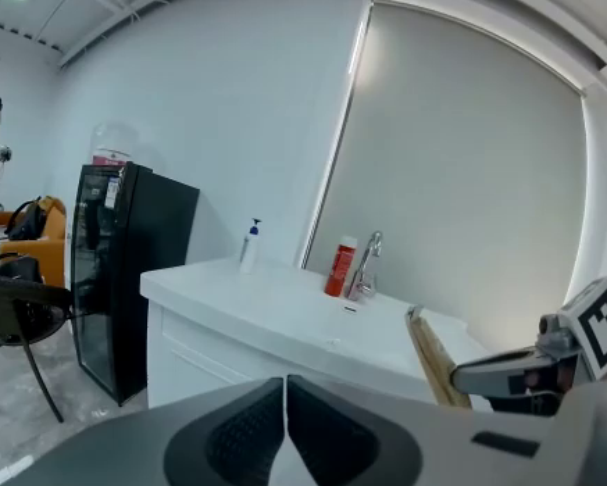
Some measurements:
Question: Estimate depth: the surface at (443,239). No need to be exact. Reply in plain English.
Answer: The camera is separated from the surface at (443,239) by 0.91 meters.

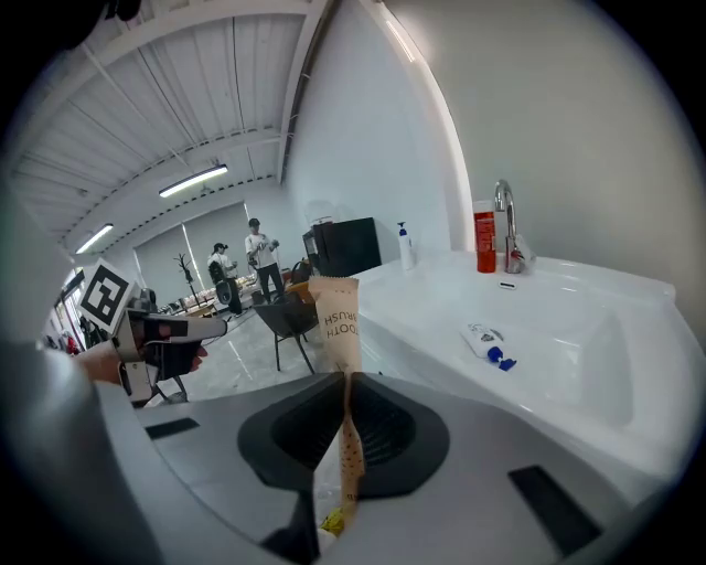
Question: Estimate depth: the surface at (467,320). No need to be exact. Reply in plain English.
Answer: The camera is separated from the surface at (467,320) by 0.29 meters.

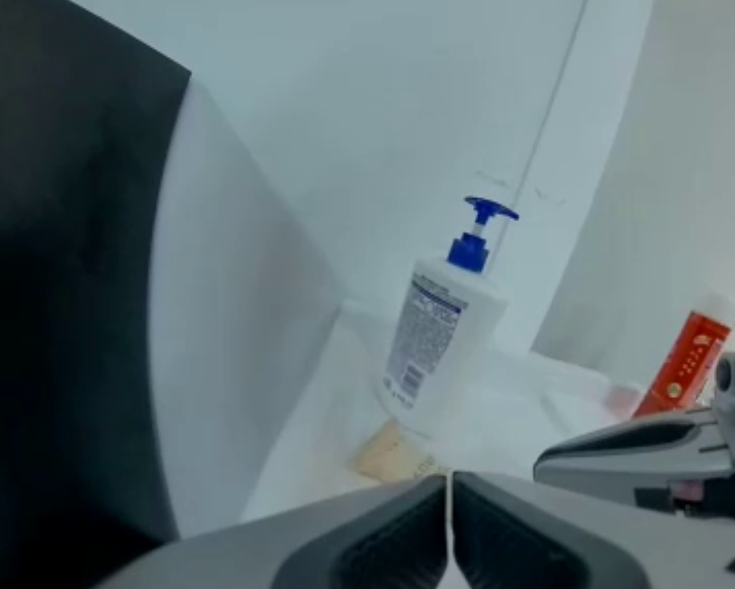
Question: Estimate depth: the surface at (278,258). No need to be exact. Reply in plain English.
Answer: The camera is separated from the surface at (278,258) by 0.39 meters.

